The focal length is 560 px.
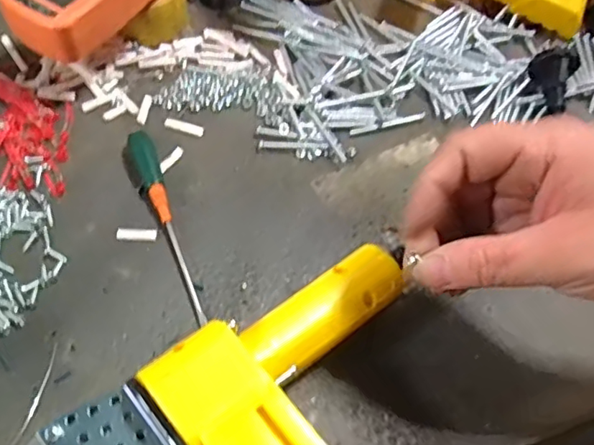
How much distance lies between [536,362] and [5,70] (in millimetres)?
406

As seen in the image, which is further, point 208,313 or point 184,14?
point 184,14

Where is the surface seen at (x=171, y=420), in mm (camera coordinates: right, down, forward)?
(-54, 85, 226)

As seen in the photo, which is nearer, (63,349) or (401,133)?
(63,349)

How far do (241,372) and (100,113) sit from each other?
23.8 cm

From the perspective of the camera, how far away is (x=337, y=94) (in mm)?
425

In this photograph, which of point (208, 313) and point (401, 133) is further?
point (401, 133)

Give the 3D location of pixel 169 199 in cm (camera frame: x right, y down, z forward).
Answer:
(-8.3, -1.5, 35.6)

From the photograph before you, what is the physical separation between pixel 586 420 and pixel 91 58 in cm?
40.0

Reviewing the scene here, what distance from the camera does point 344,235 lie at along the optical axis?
1.170 ft

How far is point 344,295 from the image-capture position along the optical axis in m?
0.28

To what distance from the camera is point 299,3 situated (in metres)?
0.50

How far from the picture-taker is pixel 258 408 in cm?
23.6

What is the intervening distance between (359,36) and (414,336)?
0.27m

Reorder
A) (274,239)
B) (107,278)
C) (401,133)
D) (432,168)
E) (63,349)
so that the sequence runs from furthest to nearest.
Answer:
(401,133)
(274,239)
(107,278)
(63,349)
(432,168)

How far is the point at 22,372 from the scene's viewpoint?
0.27 m

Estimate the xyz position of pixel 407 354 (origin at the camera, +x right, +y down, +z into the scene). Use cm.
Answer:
(6.1, 7.5, 31.8)

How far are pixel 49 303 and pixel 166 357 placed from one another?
0.10 m

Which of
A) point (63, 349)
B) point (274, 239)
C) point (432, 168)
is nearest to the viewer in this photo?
point (432, 168)

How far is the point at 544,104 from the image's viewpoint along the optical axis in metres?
0.46

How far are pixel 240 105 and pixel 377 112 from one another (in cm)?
9.9

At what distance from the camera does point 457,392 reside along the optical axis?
1.021 feet

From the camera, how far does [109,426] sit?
0.24m
